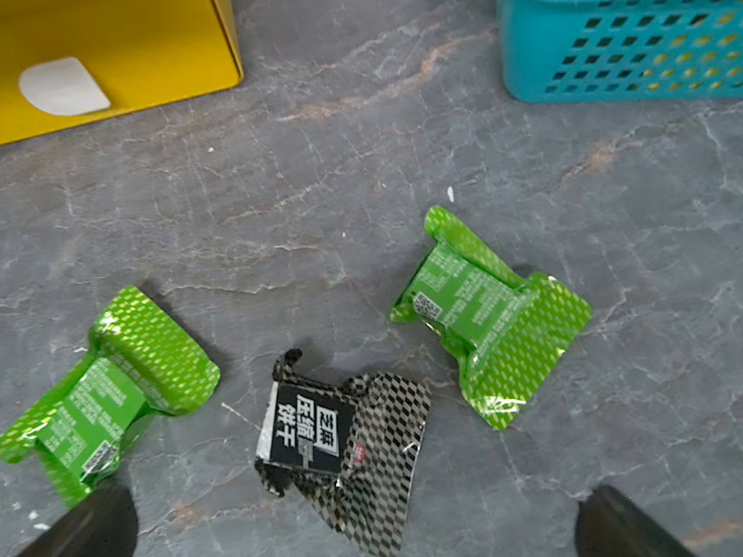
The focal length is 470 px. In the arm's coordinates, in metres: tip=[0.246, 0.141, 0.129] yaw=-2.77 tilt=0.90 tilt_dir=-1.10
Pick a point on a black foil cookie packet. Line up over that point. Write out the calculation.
Black foil cookie packet: at (335, 442)
Spot straight below the gripper: (390, 491)
Offset right in the image ~ -0.022 m
Offset up in the image ~ 0.018 m
Image right, in the arm's axes = (cos(yaw), sin(yaw)) = (cos(-2.77), sin(-2.77)) = (-0.932, -0.363)
Image up, in the arm's axes = (-sin(yaw), cos(yaw)) = (0.363, -0.932)
Move = offset right * image right + offset up * image up = -0.022 * (-0.932, -0.363) + 0.018 * (0.363, -0.932) = (0.027, -0.009) m
New position = tip + move = (0.246, 0.141) + (0.027, -0.009) = (0.273, 0.132) m
Distance to move = sqrt(0.027**2 + (-0.009)**2) = 0.028 m
Lined up before the move (within 0.02 m)? 0.028 >= 0.02, so no
